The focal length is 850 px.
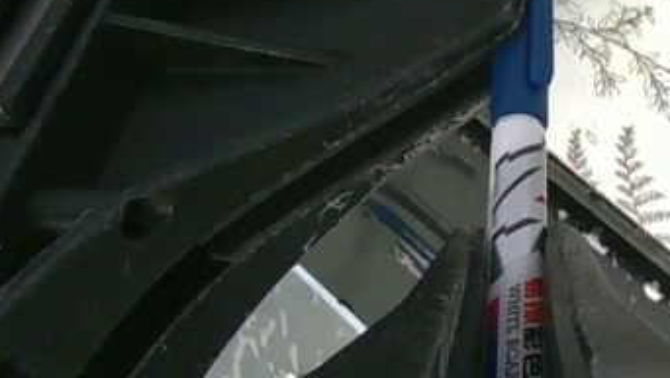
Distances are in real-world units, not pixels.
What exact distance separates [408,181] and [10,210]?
20.0cm

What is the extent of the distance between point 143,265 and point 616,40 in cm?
16.3

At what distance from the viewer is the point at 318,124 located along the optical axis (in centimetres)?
15.8

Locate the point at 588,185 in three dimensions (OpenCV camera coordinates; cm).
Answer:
(8.7, -0.1, 28.3)

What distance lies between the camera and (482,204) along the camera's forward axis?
12.49 inches

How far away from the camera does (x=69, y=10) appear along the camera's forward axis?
6.83 inches

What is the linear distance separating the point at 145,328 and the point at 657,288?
179 mm

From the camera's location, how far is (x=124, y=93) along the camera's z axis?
6.99 inches

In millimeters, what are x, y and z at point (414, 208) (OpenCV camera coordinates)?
(33, 8, 344)

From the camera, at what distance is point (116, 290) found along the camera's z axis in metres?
0.159

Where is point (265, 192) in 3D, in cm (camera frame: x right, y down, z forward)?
(-1.2, 0.1, 16.4)

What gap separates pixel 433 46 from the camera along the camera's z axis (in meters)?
0.159

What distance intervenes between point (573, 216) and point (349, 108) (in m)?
0.158

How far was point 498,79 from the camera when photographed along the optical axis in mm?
158

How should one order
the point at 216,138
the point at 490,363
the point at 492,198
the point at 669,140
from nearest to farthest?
the point at 490,363
the point at 492,198
the point at 216,138
the point at 669,140

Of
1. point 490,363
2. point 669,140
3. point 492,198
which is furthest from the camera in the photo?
point 669,140

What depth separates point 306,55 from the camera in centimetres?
16.7

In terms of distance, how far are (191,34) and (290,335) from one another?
28.3 cm

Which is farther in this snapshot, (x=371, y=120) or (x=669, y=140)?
(x=669, y=140)

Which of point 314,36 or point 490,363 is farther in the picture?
point 314,36

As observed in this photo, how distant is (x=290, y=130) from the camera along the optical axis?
0.158m

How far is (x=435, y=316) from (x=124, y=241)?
72 mm

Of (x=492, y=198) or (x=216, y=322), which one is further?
(x=216, y=322)
